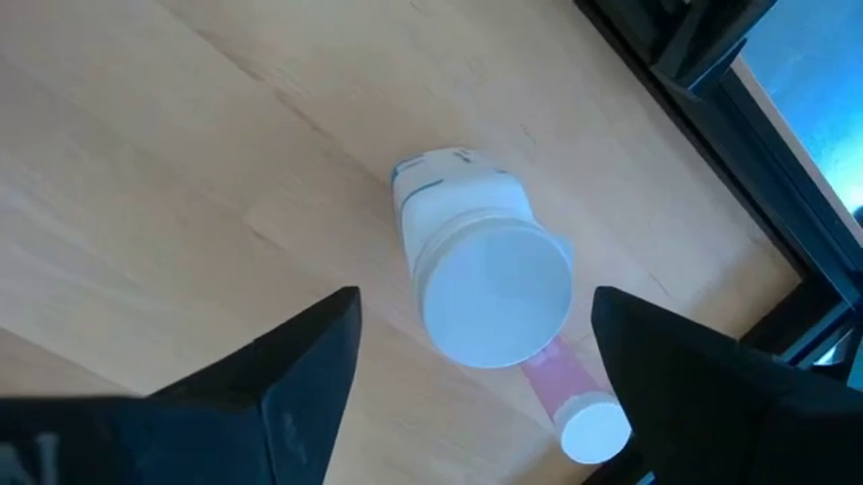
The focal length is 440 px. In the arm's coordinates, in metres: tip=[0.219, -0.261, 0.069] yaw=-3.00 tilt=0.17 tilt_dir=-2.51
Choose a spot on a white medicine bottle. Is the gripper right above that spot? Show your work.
White medicine bottle: at (471, 256)
Going straight down, the gripper lands at: (471, 312)
Error right in the image ≈ -0.001 m
Error up in the image ≈ 0.015 m
Image right, in the arm's axes = (cos(yaw), sin(yaw)) = (cos(-3.00), sin(-3.00)) = (-0.990, -0.141)
Image up, in the arm's axes = (-sin(yaw), cos(yaw)) = (0.141, -0.990)
Move = error right × image right + error up × image up = -0.001 × (-0.990, -0.141) + 0.015 × (0.141, -0.990) = (0.003, -0.015) m
Goal = tip + move = (0.219, -0.261) + (0.003, -0.015) = (0.222, -0.276) m
Length of the move = √(0.003² + (-0.015)²) = 0.015 m
Lined up (within 0.02 m)? 0.015 < 0.02, so yes
